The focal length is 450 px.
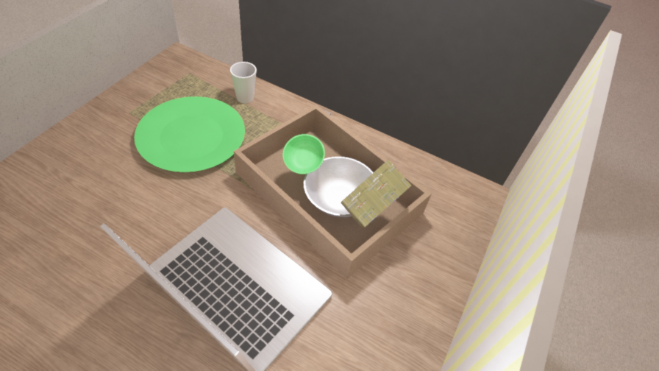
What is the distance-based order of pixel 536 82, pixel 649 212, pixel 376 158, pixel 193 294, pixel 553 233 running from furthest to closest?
1. pixel 649 212
2. pixel 536 82
3. pixel 376 158
4. pixel 193 294
5. pixel 553 233

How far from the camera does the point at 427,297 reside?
3.070 feet

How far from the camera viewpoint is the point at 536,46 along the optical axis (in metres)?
1.224

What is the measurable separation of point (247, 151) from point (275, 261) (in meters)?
0.276

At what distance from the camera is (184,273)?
0.907 meters

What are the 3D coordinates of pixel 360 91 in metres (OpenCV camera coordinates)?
(0.110, -0.339, 1.637)

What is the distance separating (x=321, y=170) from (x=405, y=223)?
236mm

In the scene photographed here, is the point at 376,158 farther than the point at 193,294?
Yes

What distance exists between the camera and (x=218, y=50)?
2.422 m

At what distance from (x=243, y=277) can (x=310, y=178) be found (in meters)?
0.278

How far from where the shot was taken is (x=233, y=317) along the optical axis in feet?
2.818

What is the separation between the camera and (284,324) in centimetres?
86.0

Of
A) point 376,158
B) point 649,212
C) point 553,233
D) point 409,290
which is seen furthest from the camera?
point 649,212

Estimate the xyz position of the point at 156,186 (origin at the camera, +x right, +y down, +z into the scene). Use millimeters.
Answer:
(-402, 3, 1052)

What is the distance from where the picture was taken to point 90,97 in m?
1.208

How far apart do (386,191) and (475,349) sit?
37.5 cm

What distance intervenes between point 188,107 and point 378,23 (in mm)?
640

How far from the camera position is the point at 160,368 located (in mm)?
803

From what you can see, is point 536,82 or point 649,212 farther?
point 649,212

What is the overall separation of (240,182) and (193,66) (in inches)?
18.47

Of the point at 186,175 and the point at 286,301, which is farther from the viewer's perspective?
the point at 186,175

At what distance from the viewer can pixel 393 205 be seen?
3.521 ft

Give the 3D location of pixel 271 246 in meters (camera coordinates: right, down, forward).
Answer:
(-0.125, 0.129, 0.965)
